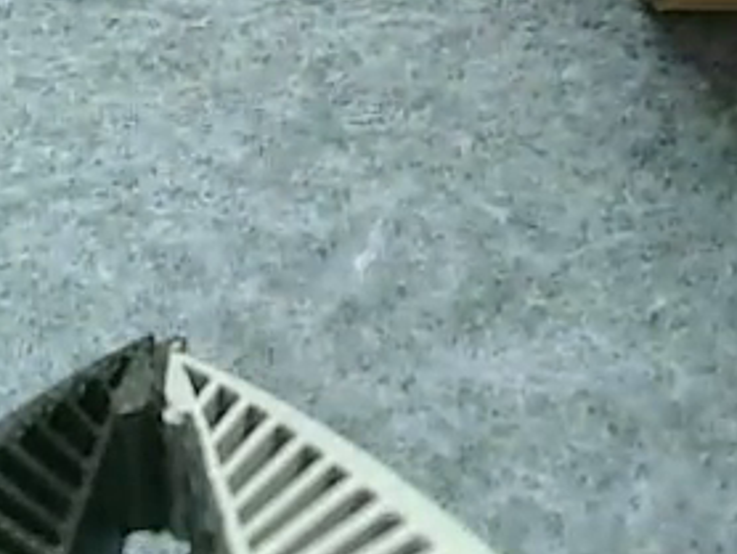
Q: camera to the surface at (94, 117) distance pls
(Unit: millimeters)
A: It's about 182 mm away.
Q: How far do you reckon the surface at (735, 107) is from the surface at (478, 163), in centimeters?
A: 4.2 cm or so.
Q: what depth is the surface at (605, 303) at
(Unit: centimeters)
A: Maybe 18.0 cm.
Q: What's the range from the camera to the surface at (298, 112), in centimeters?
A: Roughly 18.6 cm from the viewpoint.
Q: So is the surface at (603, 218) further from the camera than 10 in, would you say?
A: No.
